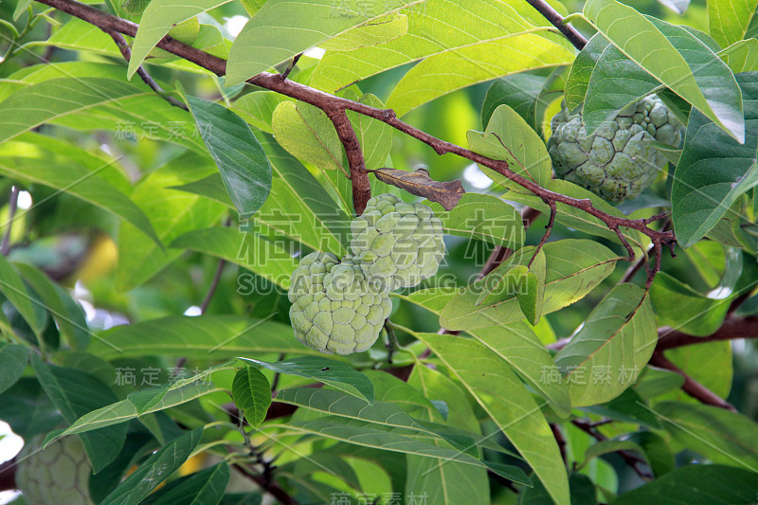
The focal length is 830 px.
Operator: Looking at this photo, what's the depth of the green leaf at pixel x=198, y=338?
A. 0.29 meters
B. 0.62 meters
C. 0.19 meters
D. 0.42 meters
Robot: B
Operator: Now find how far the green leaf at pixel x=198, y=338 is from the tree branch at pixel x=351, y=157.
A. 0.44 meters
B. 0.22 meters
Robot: B
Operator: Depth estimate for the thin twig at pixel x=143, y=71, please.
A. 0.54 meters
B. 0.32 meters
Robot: A
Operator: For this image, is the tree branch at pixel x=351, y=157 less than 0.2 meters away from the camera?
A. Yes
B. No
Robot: B
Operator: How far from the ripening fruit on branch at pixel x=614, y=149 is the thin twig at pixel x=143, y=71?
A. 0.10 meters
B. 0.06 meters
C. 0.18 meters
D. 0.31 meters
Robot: D
